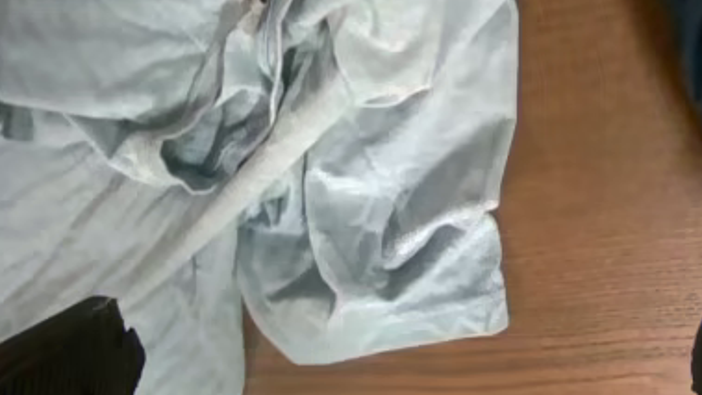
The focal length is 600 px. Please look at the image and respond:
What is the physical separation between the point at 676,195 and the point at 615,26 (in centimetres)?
8.0

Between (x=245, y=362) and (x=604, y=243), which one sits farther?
(x=245, y=362)

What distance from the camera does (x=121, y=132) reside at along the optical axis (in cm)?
32.2

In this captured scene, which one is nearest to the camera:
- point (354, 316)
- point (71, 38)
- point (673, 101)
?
point (673, 101)

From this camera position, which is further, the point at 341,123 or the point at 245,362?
the point at 245,362

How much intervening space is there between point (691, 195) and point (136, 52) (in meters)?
0.280

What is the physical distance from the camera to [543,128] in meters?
0.268

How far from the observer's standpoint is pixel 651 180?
0.256m

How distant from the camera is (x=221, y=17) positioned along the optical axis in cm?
30.1

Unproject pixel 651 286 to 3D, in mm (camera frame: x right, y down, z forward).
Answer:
(140, 42, 267)

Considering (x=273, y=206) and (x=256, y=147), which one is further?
(x=273, y=206)

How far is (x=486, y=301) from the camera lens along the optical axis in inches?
11.35

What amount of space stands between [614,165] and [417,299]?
0.113 metres

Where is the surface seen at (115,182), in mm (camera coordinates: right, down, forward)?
(-130, -9, 350)

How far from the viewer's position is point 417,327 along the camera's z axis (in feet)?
1.013

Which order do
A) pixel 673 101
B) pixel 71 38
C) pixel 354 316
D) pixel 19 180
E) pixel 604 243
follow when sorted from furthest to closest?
1. pixel 19 180
2. pixel 71 38
3. pixel 354 316
4. pixel 604 243
5. pixel 673 101

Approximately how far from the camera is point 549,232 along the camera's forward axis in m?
0.278

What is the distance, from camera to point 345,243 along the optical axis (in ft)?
0.967

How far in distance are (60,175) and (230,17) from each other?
0.491 feet

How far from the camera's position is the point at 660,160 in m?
0.253

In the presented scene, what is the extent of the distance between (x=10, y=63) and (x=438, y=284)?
10.27 inches

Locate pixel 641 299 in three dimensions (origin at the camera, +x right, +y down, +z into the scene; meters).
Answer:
(0.136, 0.048, 0.270)

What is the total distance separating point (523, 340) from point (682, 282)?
0.080 metres
